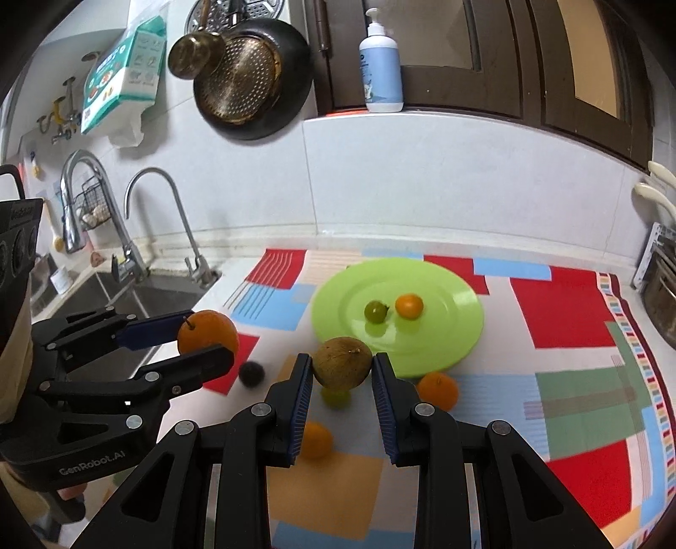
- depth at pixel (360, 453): 8 inches.
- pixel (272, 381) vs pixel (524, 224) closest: Pixel (272, 381).
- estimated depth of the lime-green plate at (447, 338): 11 inches.
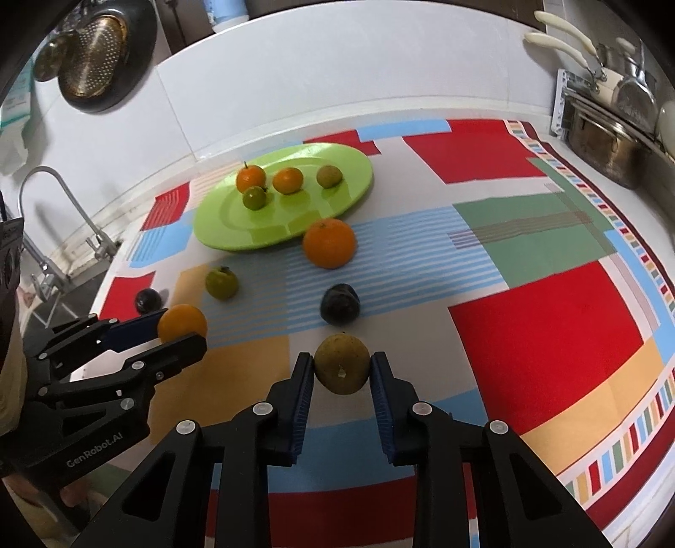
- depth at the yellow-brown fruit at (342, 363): 4 inches.
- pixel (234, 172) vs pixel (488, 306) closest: Pixel (488, 306).
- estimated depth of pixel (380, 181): 11 inches.
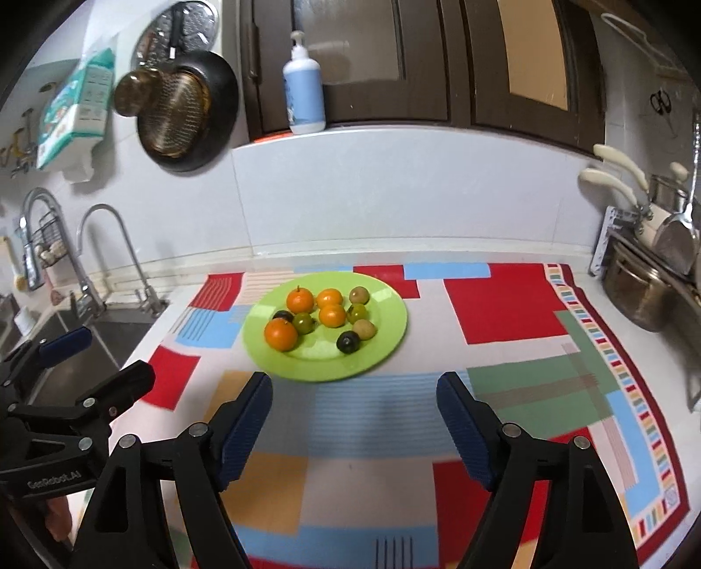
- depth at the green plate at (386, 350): 12 inches.
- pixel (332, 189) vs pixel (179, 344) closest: Pixel (179, 344).
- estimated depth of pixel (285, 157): 15 inches.
